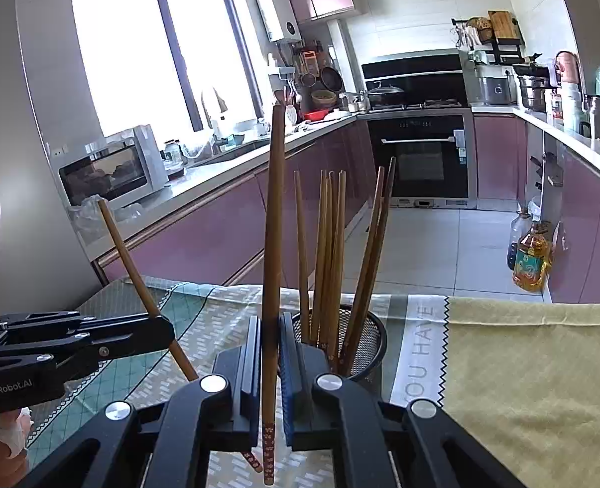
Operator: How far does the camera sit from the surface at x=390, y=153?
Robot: Its depth is about 2239 mm.
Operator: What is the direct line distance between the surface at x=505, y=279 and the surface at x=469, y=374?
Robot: Roughly 1469 mm.
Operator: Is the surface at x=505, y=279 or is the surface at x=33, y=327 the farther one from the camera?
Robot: The surface at x=505, y=279.
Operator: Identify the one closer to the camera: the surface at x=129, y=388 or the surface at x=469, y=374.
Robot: That's the surface at x=469, y=374.
